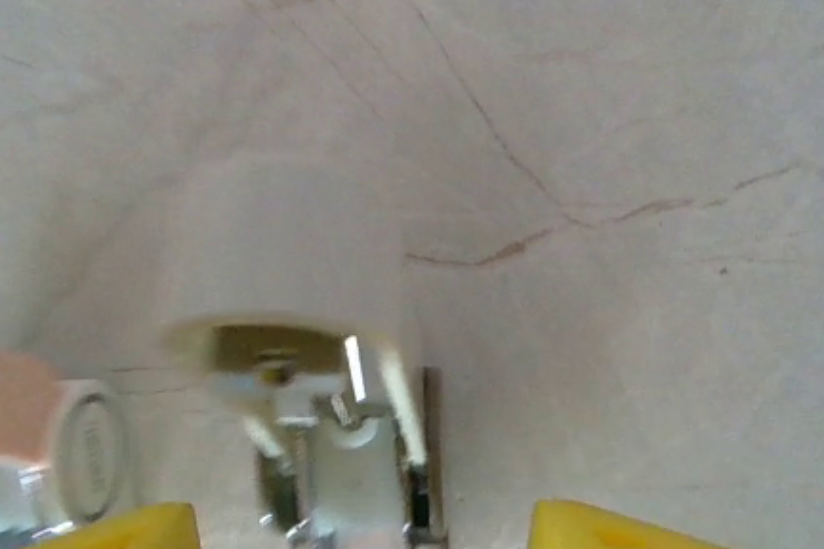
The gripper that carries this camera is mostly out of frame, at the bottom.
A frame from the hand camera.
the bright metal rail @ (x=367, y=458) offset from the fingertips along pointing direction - 0.018 m
